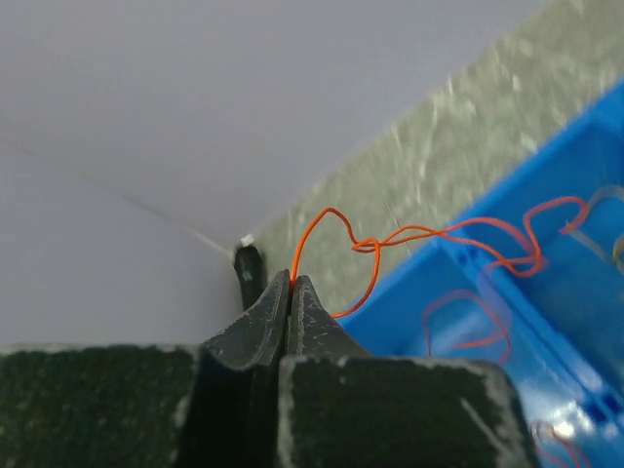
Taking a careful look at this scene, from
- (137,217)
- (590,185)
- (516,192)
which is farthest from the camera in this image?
(137,217)

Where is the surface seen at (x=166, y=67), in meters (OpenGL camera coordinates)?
(-0.187, 0.218, -0.490)

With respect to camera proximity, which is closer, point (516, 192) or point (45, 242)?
point (516, 192)

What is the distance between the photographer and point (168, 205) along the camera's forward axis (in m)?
0.659

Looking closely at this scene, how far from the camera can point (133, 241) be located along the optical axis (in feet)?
1.927

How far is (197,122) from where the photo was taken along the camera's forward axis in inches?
21.82

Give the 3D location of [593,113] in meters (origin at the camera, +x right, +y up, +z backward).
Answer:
(0.223, 0.097, -0.297)

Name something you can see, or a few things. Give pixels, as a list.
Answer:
- thin orange cable (429,232)

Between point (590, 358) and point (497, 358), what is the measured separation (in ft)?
0.247

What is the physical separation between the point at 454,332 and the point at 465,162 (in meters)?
0.221

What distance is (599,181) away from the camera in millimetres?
347

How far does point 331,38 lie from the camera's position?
1.637ft

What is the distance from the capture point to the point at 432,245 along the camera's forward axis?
0.343 m

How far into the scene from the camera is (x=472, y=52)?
1.786ft

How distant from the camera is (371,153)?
0.610m

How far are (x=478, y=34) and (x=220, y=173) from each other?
432 millimetres

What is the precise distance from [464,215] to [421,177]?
202mm

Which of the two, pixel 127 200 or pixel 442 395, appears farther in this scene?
pixel 127 200
